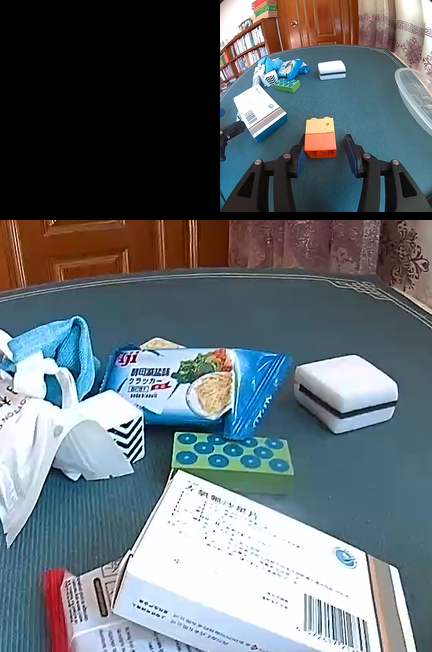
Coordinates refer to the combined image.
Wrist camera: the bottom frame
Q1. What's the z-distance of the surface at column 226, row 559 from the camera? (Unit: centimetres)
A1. Looking through the camera, the surface at column 226, row 559 is about 12.4 cm away.

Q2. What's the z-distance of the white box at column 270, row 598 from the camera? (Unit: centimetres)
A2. Looking through the camera, the white box at column 270, row 598 is about 11.7 cm away.

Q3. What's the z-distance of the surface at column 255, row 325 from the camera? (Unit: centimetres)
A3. Looking through the camera, the surface at column 255, row 325 is about 39.5 cm away.

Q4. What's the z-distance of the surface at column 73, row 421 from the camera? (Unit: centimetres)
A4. Looking through the camera, the surface at column 73, row 421 is about 17.3 cm away.

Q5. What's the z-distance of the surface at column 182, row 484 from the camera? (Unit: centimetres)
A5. Looking through the camera, the surface at column 182, row 484 is about 14.8 cm away.

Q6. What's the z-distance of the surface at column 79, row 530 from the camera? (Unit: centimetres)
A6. Looking through the camera, the surface at column 79, row 530 is about 18.5 cm away.

